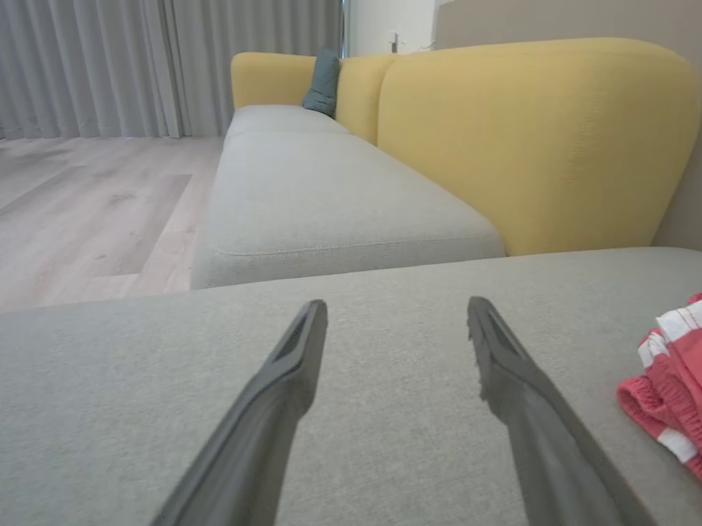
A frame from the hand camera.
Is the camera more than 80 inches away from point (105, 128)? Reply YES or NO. YES
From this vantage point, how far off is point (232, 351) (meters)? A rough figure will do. ~0.30 meters
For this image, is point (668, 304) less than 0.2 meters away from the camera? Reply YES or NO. NO
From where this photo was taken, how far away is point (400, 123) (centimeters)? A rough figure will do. ~129 centimeters
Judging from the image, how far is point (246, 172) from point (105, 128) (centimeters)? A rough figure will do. ~315 centimeters
